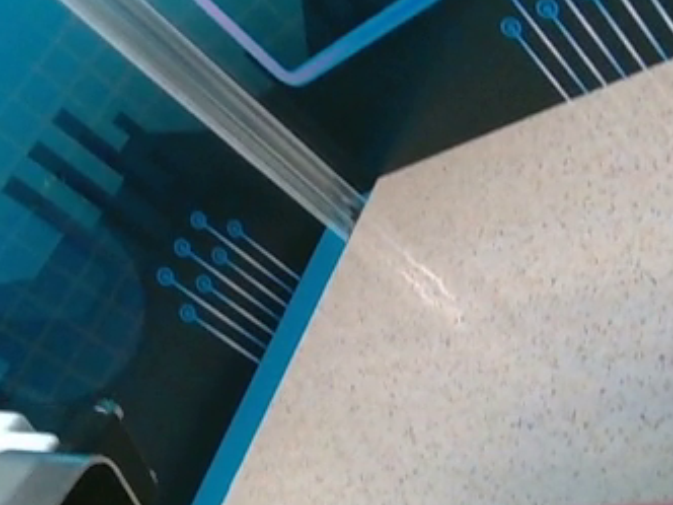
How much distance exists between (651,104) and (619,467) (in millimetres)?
306

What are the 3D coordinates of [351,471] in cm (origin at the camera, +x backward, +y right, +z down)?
(-59.0, 1.2, 16.6)

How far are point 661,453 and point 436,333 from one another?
0.791 feet

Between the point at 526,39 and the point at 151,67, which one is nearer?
the point at 526,39

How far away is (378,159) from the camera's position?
87.5cm

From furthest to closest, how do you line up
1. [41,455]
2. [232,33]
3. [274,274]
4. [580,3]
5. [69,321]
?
[274,274] → [232,33] → [69,321] → [580,3] → [41,455]

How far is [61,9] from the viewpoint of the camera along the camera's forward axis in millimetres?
801

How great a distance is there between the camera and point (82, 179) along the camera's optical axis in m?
0.776

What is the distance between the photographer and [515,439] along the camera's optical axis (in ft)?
1.594

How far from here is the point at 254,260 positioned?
0.874 meters

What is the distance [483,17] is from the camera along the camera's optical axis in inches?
26.39

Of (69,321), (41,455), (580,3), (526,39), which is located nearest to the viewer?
(41,455)

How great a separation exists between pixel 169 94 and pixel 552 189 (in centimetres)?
42.9

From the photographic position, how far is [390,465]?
0.560m

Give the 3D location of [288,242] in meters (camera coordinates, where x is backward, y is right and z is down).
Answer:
(-0.909, -0.054, -0.010)

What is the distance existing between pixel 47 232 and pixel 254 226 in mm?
226

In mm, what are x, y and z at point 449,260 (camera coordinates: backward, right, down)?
(-677, 96, 8)

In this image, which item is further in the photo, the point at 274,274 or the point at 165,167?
the point at 274,274

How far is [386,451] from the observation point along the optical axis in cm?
57.5

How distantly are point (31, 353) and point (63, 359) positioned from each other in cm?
2.9

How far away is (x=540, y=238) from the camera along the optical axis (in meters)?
0.601

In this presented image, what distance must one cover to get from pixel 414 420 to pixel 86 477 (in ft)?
1.513

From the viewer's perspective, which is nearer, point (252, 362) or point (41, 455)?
point (41, 455)
